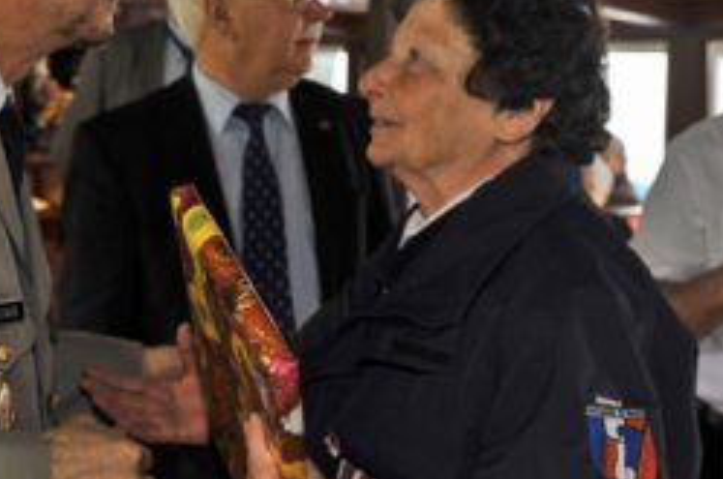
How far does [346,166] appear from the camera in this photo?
2953mm

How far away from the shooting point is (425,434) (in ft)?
5.42

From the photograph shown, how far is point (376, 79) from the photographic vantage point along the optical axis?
72.7 inches

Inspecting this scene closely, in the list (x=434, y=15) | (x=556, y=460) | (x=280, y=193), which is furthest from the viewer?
(x=280, y=193)

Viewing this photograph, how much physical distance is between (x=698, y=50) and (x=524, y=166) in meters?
5.64

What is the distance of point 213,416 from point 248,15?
1.17 m

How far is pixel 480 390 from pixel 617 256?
24 centimetres

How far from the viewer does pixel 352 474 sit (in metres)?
1.71

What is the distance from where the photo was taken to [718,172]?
3.17 meters

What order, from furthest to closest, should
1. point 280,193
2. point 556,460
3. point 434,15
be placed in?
point 280,193, point 434,15, point 556,460

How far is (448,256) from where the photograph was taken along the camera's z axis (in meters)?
1.69

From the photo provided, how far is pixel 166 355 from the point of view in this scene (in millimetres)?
2065

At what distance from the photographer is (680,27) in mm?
7122

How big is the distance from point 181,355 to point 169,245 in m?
0.72

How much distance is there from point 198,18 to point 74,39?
118 centimetres

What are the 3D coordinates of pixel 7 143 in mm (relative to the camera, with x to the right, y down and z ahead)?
(-443, -119, 1698)

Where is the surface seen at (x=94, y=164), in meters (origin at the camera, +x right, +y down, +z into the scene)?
(-0.53, -0.15, 2.71)

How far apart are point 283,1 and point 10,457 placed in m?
1.58

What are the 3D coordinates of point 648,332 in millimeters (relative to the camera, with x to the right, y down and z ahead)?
(340, 108, 1680)

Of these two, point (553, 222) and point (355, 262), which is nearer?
point (553, 222)

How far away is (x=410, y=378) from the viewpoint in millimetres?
1688

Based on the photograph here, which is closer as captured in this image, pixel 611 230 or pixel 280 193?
pixel 611 230

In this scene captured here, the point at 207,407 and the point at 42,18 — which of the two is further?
the point at 207,407
